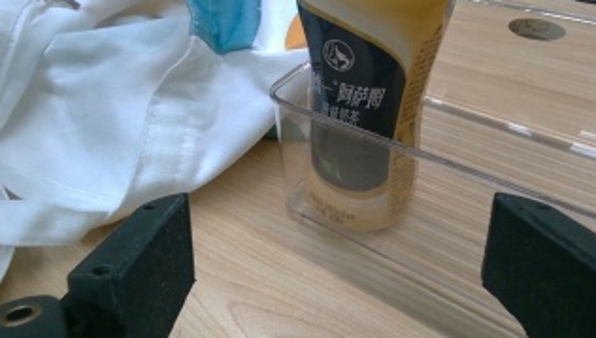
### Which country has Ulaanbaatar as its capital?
Ulaanbaatar is the capital of Mongolia.

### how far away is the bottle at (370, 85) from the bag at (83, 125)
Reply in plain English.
Roughly 8.1 in.

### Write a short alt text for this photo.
A bottled drink stands in a clear plastic container beside white fabric, with black gripper fingers in the foreground.

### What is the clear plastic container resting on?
A light wood-grain surface

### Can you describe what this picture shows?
A gripper's two black fingers reach toward a clear container holding a tan bottle with a dark label, with a heap of white cloth with a blue patch to the left on a wooden surface.

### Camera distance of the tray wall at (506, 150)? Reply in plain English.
I'd estimate 10.5 in.

